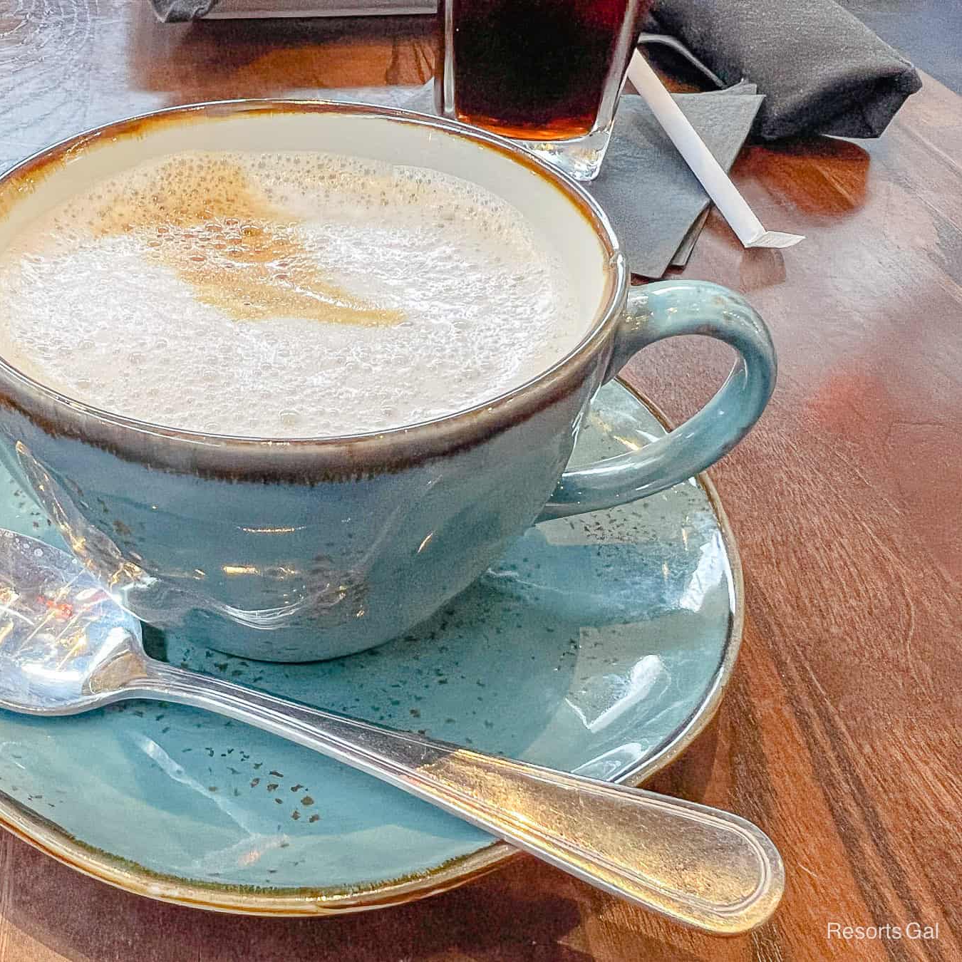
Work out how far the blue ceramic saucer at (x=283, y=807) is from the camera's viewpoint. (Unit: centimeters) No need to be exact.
23
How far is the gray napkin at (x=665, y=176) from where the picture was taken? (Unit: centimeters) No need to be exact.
41
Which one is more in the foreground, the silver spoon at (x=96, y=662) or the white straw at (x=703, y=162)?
silver spoon
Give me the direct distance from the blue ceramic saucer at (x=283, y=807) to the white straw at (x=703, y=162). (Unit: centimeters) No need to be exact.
25
